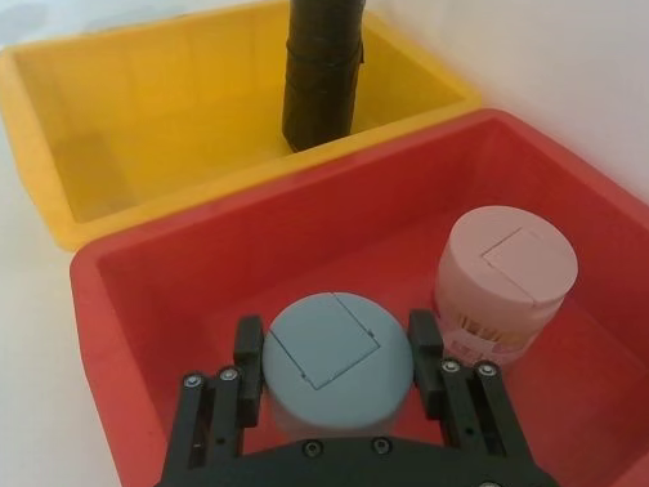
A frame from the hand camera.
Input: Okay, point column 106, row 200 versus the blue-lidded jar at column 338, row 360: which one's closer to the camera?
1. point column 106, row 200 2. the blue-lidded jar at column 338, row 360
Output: 2. the blue-lidded jar at column 338, row 360
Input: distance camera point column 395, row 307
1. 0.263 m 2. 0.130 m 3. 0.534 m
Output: 1. 0.263 m
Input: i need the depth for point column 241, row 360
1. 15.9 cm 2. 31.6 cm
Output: 1. 15.9 cm
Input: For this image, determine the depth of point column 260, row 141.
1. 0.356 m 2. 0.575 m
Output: 1. 0.356 m
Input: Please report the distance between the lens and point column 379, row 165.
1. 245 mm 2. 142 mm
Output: 1. 245 mm
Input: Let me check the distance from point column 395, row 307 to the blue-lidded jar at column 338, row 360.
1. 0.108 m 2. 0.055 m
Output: 1. 0.108 m
